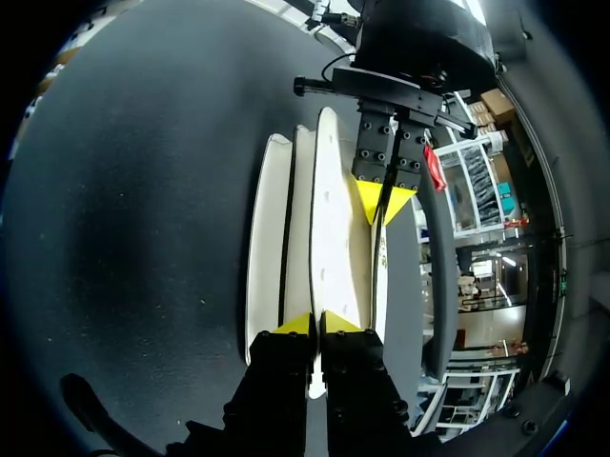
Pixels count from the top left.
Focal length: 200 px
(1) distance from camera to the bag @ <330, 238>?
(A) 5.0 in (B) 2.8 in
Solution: A
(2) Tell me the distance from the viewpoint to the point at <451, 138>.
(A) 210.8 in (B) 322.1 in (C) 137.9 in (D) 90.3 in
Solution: D
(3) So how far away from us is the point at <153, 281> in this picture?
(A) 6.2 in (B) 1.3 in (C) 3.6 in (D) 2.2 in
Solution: C
